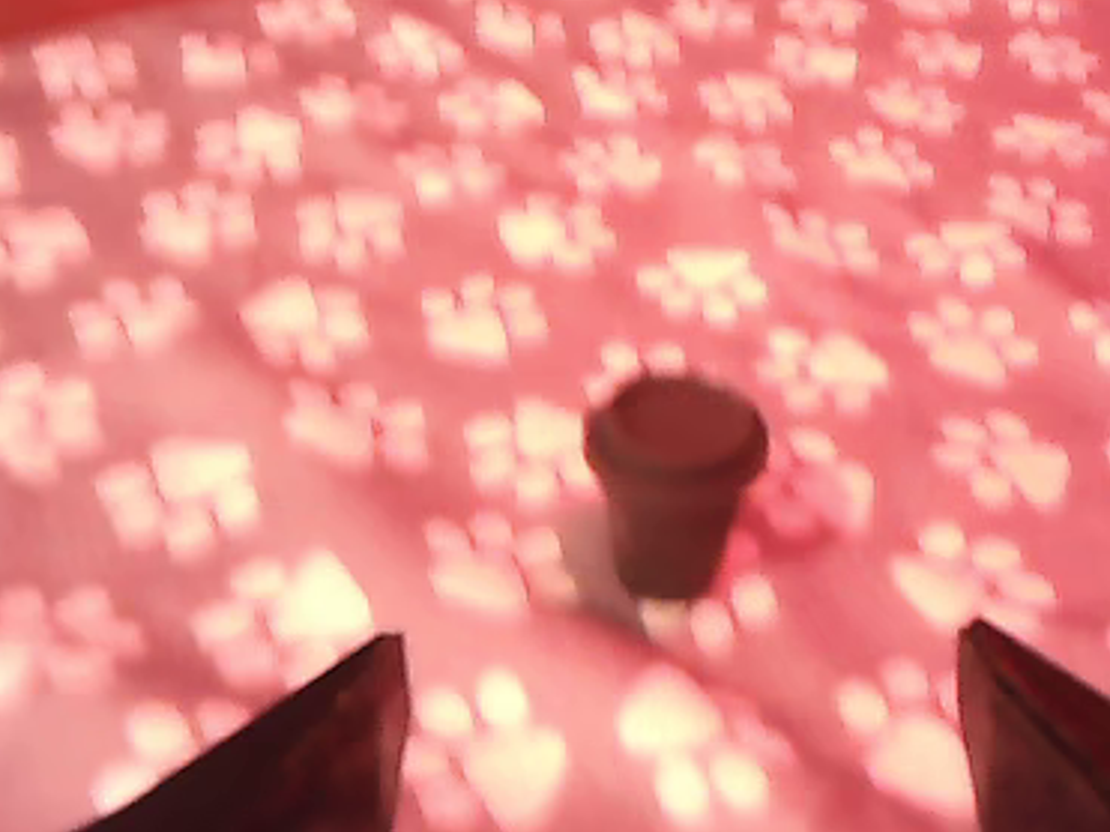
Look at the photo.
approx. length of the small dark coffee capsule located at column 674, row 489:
45 mm
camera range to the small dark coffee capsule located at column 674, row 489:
248 mm
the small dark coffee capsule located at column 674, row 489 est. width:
28 mm
